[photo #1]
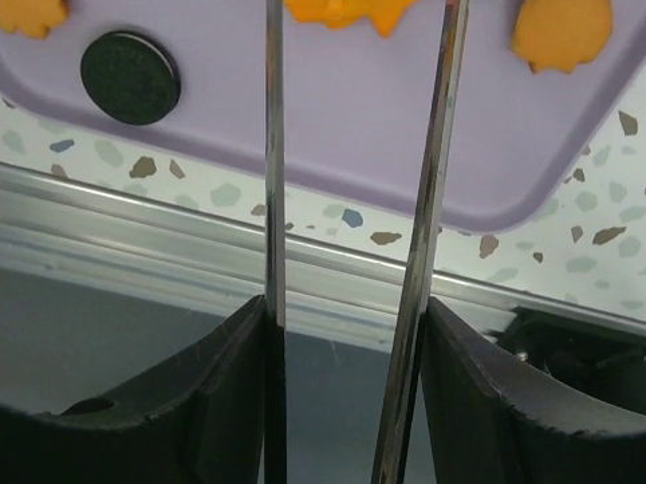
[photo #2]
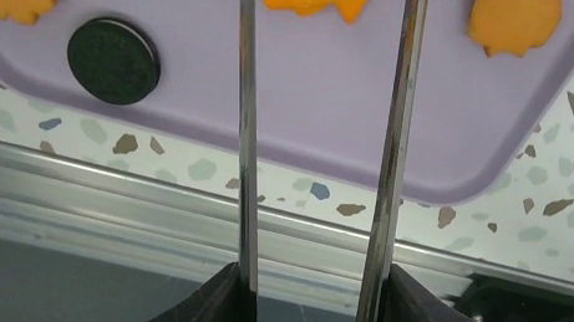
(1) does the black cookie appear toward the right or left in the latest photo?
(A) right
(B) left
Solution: (B)
